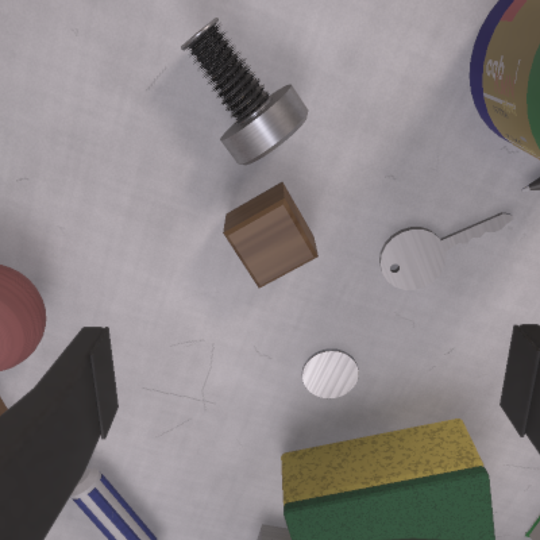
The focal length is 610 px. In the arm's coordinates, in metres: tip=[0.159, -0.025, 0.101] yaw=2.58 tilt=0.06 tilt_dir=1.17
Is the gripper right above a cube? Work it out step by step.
Cube: at (270, 235)
Where the gripper would land: (293, 245)
Offset right in the image ≈ -0.008 m
Offset up in the image ≈ 0.005 m
Image right, in the arm's axes = (cos(yaw), sin(yaw)) = (cos(2.58), sin(2.58)) = (-0.846, 0.533)
Image up, in the arm's axes = (-sin(yaw), cos(yaw)) = (-0.533, -0.846)
Move = offset right × image right + offset up × image up = -0.008 × (-0.846, 0.533) + 0.005 × (-0.533, -0.846) = (0.004, -0.008) m
Goal = tip + move = (0.159, -0.025) + (0.004, -0.008) = (0.163, -0.033) m
Distance to move = √(0.004² + (-0.008)²) = 0.009 m
Lined up (within 0.02 m)? 0.009 < 0.02, so yes
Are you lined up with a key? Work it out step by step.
Key: at (427, 251)
Where the gripper would land: (293, 245)
Offset right in the image ≈ 0.055 m
Offset up in the image ≈ -0.011 m
Image right, in the arm's axes = (cos(yaw), sin(yaw)) = (cos(2.58), sin(2.58)) = (-0.846, 0.533)
Image up, in the arm's axes = (-sin(yaw), cos(yaw)) = (-0.533, -0.846)
Move = offset right × image right + offset up × image up = 0.055 × (-0.846, 0.533) + (-0.011) × (-0.533, -0.846) = (-0.041, 0.039) m
Goal = tip + move = (0.159, -0.025) + (-0.041, 0.039) = (0.118, 0.014) m
Distance to move = √((-0.041)² + 0.039²) = 0.057 m
Lined up (within 0.02 m)? 0.057 ≥ 0.02, so no
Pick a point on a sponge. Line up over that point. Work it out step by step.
Sponge: at (389, 488)
Where the gripper would land: (293, 245)
Offset right in the image ≈ 0.042 m
Offset up in the image ≈ -0.104 m
Image right, in the arm's axes = (cos(yaw), sin(yaw)) = (cos(2.58), sin(2.58)) = (-0.846, 0.533)
Image up, in the arm's axes = (-sin(yaw), cos(yaw)) = (-0.533, -0.846)
Move = offset right × image right + offset up × image up = 0.042 × (-0.846, 0.533) + (-0.104) × (-0.533, -0.846) = (0.020, 0.110) m
Goal = tip + move = (0.159, -0.025) + (0.020, 0.110) = (0.179, 0.085) m
Distance to move = √(0.020² + 0.110²) = 0.112 m
Lined up before moving (within 0.02 m)? 0.112 ≥ 0.02, so no
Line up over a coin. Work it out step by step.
Coin: at (330, 373)
Where the gripper would land: (293, 245)
Offset right in the image ≈ 0.018 m
Offset up in the image ≈ -0.069 m
Image right, in the arm's axes = (cos(yaw), sin(yaw)) = (cos(2.58), sin(2.58)) = (-0.846, 0.533)
Image up, in the arm's axes = (-sin(yaw), cos(yaw)) = (-0.533, -0.846)
Move = offset right × image right + offset up × image up = 0.018 × (-0.846, 0.533) + (-0.069) × (-0.533, -0.846) = (0.022, 0.068) m
Goal = tip + move = (0.159, -0.025) + (0.022, 0.068) = (0.181, 0.043) m
Distance to move = √(0.022² + 0.068²) = 0.071 m
Lined up before moving (within 0.02 m)? 0.071 ≥ 0.02, so no
